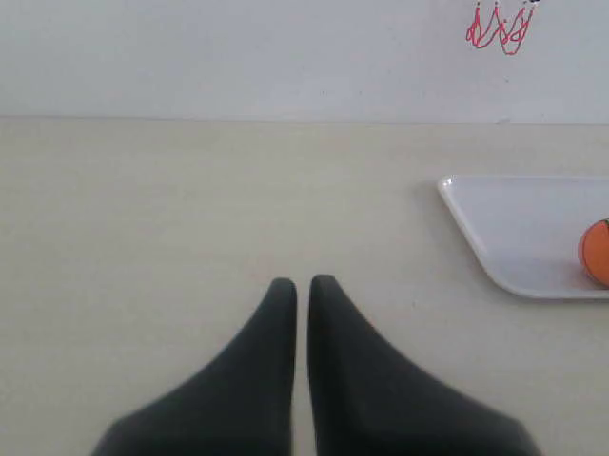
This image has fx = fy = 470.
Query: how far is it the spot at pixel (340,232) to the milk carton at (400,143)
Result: This photo doesn't show any milk carton.
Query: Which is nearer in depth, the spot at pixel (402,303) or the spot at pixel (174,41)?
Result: That's the spot at pixel (402,303).
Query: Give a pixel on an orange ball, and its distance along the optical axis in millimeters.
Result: (599,251), 392mm
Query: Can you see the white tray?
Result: yes
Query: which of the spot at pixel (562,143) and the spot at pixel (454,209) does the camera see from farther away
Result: The spot at pixel (562,143) is more distant.
